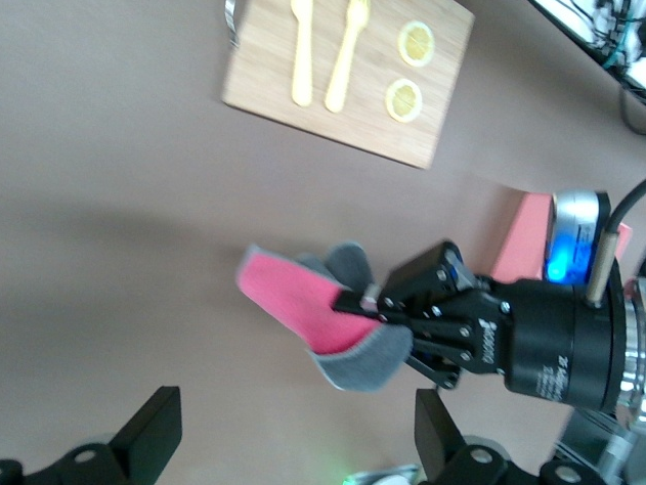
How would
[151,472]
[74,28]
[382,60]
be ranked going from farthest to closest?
[382,60] > [74,28] > [151,472]

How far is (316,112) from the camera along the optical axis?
55.2cm

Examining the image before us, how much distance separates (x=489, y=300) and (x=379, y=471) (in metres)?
0.740

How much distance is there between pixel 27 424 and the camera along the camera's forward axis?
49.0 centimetres

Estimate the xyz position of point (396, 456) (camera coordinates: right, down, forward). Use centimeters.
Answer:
(16.3, 47.4, 86.5)

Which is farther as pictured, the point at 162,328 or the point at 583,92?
the point at 583,92

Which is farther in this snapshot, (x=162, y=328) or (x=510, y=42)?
(x=510, y=42)

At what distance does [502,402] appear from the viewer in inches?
40.07

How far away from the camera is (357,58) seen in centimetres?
55.7

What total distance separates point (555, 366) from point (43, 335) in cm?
53.2

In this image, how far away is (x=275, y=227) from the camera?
57.6 cm

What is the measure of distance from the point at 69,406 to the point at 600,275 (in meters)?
0.598

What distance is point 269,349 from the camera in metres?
0.629

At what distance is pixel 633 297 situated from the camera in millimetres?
249

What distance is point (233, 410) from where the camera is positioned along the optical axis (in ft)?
2.069

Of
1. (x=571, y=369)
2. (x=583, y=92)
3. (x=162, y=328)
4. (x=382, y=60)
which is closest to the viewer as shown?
(x=571, y=369)

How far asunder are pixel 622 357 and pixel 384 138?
45.5 cm

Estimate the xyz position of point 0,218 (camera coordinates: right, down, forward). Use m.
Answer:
(-0.344, -0.026, 0.421)

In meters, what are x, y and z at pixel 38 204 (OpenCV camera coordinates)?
(-0.312, -0.042, 0.433)

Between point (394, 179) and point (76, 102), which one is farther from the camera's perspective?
point (394, 179)

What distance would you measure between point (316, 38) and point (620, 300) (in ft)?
1.497

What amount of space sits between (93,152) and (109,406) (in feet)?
1.106

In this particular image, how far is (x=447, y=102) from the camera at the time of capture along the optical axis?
0.654 meters
